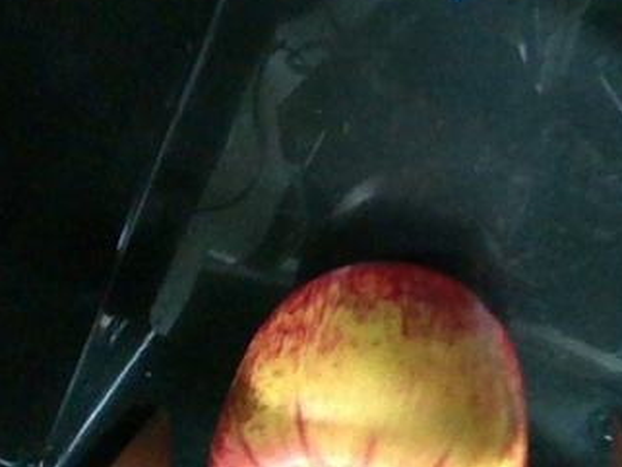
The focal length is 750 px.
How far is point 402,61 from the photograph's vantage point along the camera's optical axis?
0.601 feet

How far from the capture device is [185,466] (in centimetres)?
25.3

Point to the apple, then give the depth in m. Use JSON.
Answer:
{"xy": [369, 436], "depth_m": 0.148}

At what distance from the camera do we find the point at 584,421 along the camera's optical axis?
214 mm

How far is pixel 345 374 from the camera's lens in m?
0.151

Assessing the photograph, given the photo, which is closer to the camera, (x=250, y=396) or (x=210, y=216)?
(x=250, y=396)

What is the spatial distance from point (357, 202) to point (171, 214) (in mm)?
52

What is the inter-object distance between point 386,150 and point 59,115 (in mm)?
81

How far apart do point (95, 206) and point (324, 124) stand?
59mm

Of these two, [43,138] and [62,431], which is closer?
[43,138]

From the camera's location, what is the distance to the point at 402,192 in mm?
198

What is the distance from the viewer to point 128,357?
0.785 ft

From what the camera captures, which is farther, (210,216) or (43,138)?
(210,216)

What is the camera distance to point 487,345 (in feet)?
0.541

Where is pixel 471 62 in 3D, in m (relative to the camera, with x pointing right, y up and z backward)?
(0.040, 0.042, -0.179)

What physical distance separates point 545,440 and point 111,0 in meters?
0.168

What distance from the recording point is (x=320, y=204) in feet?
0.672

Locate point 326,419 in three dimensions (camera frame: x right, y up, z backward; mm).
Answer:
(4, -36, -150)
